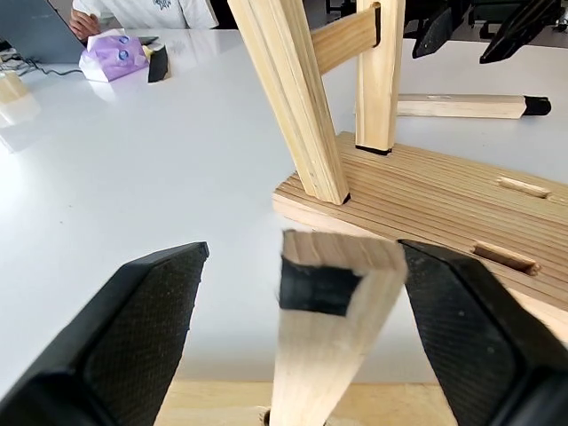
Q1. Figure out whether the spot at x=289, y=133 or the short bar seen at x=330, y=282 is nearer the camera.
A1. The short bar seen at x=330, y=282 is nearer the lens.

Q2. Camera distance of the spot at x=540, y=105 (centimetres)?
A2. Estimated at 32.8 centimetres.

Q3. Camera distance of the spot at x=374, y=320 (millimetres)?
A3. Looks like 73 millimetres.

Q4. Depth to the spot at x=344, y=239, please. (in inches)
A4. Roughly 3.1 inches.

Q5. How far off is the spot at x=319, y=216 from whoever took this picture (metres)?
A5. It's roughly 0.236 metres from the lens.

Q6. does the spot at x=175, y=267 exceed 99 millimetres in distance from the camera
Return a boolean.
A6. False

